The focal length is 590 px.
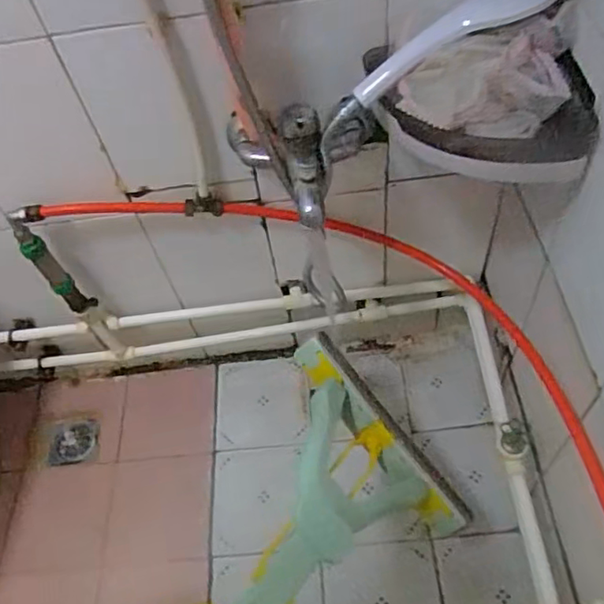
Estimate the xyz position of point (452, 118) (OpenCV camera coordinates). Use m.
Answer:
(0.165, -0.202, 0.647)

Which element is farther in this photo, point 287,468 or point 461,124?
point 287,468

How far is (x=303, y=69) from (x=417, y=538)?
783mm

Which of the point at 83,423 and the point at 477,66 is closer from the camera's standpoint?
the point at 477,66

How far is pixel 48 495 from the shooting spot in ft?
3.801

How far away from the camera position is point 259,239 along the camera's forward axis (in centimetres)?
100.1

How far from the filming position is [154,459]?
46.57 inches

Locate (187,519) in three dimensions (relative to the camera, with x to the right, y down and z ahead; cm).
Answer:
(-21.6, 41.0, 110.8)

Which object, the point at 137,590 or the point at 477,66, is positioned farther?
the point at 137,590

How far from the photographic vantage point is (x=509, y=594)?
3.077 ft

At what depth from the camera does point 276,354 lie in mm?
1259

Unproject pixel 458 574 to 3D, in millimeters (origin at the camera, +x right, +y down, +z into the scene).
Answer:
(260, 452, 974)

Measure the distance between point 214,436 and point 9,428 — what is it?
1.417ft

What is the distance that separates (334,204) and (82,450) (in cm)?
72.9

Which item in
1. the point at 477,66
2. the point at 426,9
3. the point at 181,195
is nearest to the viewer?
the point at 477,66

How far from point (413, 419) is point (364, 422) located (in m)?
0.309

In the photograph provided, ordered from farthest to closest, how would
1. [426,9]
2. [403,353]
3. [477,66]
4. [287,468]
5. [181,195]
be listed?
1. [403,353]
2. [287,468]
3. [181,195]
4. [426,9]
5. [477,66]

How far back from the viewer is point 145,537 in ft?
3.603

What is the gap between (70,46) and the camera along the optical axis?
71.3 cm

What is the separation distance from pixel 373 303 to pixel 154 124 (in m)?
0.517

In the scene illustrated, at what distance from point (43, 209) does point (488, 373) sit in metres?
0.794

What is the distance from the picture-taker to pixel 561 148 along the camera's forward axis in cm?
62.4

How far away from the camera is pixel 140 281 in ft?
3.452
